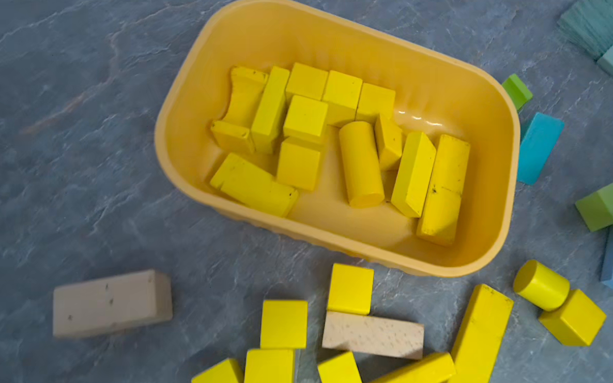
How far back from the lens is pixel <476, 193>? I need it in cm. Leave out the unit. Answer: 27.1
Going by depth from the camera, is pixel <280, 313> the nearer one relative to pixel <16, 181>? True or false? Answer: true
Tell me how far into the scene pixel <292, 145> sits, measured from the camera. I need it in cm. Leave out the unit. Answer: 27.4
